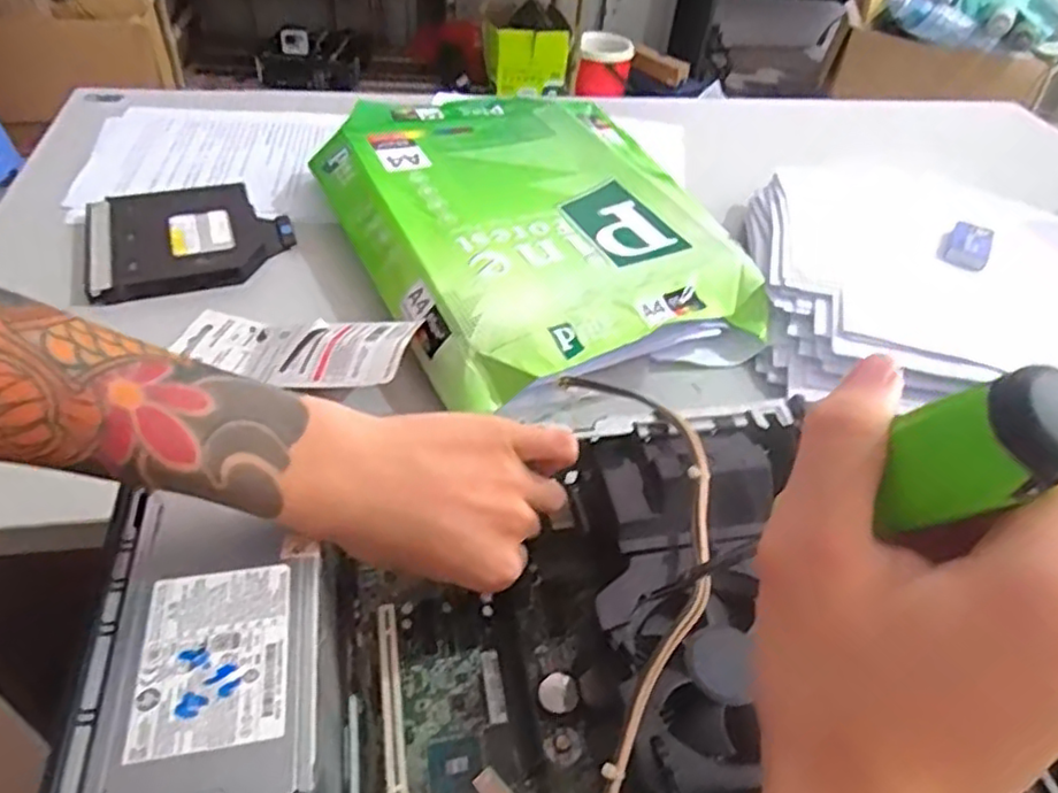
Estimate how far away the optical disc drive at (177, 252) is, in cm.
59.0
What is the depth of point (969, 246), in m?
0.57
